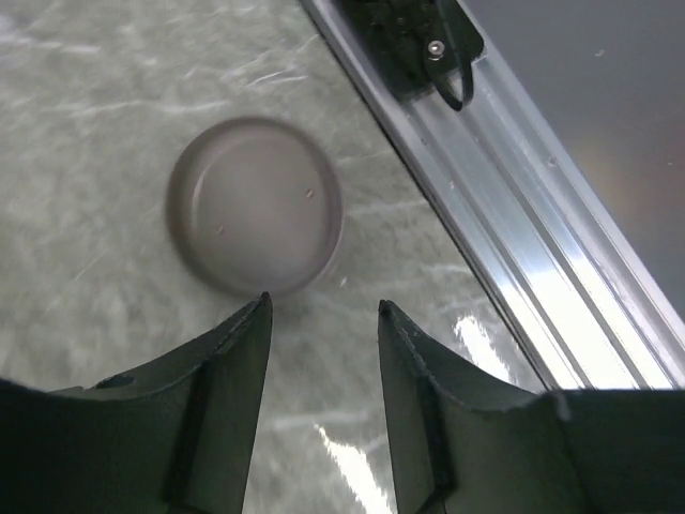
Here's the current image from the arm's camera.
The camera sees the lid at (255, 206) at a depth of 27.6 centimeters.
Measured from the camera, the surface at (614, 420) is 3.1 centimeters away.
By my estimate, the surface at (229, 381) is 9.5 centimeters from the camera.
Relative to the surface at (216, 346), the surface at (349, 150) is further back by 18.2 centimeters.
The camera is separated from the surface at (573, 41) by 28.5 centimeters.
